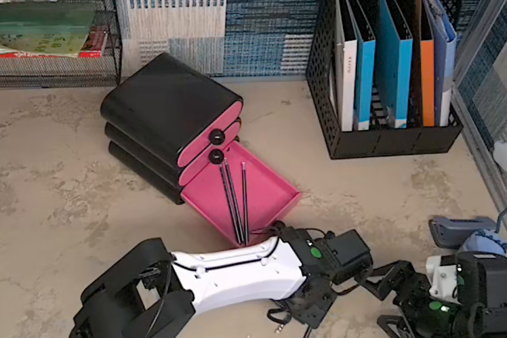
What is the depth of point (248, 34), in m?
1.177
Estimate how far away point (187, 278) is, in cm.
53.3
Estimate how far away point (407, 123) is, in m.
1.028
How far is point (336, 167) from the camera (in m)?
1.064
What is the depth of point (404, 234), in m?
0.976
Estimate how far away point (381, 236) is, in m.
0.972
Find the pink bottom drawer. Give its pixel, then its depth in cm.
(270, 193), 101.9 cm
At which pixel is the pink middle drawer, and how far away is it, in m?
(199, 162), 0.948 m
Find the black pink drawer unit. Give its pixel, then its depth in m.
(182, 142), 0.886 m
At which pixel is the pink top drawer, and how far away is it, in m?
(216, 127), 0.929 m
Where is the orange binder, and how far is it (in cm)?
(422, 65), 91.6 cm
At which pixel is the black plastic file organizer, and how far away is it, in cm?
(377, 74), 91.6 cm
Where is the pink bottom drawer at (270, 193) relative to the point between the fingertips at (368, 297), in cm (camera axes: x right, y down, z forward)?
-11.7, -13.4, 22.4
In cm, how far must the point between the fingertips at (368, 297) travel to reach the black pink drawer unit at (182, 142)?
38.5
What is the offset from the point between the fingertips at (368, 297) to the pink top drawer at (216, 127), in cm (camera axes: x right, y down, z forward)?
-22.8, -26.4, 13.3
